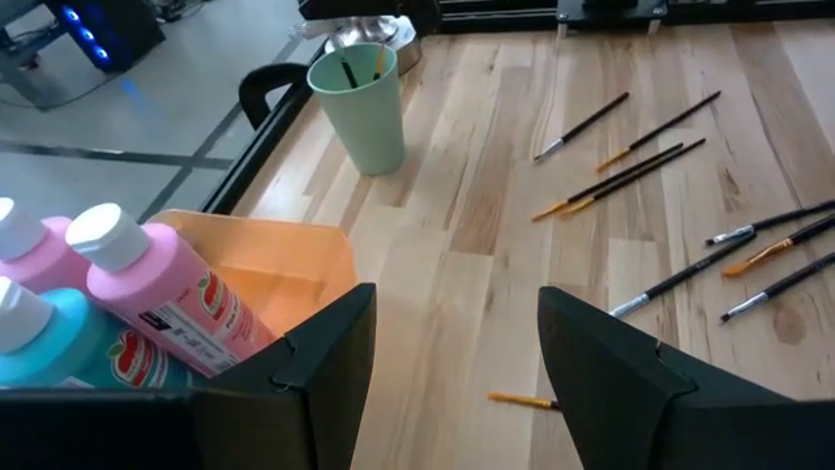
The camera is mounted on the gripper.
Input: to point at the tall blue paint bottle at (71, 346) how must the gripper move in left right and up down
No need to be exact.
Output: 0.17m to the left and 0.06m down to line up with the tall blue paint bottle at (71, 346).
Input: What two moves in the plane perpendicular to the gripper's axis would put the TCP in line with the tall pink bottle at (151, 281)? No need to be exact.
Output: To line the gripper up with the tall pink bottle at (151, 281) in its own frame, it should move 0.14m to the left and 0.04m down.
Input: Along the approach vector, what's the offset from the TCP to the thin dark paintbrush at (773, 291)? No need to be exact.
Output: 0.16m from the fingertips.
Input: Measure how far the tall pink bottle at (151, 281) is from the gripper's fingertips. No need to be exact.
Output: Something like 0.18m.
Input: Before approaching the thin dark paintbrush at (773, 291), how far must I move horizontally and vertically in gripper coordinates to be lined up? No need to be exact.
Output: To line the gripper up with the thin dark paintbrush at (773, 291) in its own frame, it should move 0.23m to the right and 0.08m down.
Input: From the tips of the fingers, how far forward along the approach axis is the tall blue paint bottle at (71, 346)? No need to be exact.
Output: 0.07m ahead.
